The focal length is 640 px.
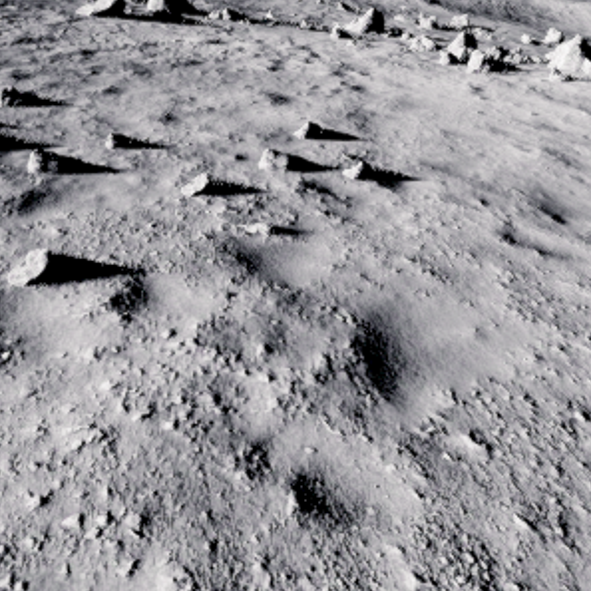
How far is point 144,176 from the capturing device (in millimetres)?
7574

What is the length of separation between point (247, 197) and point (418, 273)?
2.33m

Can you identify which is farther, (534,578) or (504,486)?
(504,486)

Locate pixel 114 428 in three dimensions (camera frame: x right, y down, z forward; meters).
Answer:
(-1.01, 0.70, 3.86)

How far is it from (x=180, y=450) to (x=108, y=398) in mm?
628

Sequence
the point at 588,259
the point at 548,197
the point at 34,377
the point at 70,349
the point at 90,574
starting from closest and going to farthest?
the point at 90,574, the point at 34,377, the point at 70,349, the point at 588,259, the point at 548,197

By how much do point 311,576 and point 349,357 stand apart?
171 cm

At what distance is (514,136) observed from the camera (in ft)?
35.3

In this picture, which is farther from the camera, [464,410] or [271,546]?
[464,410]

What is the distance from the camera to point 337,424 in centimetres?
405

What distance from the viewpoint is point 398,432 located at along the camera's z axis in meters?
4.04

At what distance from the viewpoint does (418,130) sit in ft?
35.2

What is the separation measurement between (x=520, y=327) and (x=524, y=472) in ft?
5.33

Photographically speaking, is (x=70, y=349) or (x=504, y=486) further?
(x=70, y=349)

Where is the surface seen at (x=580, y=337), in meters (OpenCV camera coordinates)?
(2.27, 0.29, 5.15)

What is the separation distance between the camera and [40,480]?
351cm

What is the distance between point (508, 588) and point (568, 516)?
0.63m

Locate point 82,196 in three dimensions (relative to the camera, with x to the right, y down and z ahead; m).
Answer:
(-2.28, -1.12, 6.86)

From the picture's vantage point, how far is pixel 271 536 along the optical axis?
335 centimetres

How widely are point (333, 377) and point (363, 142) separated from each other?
20.2 ft

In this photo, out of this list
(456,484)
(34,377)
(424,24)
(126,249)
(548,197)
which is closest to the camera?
(456,484)

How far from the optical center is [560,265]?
6258 mm

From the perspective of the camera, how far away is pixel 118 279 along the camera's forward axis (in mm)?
5345
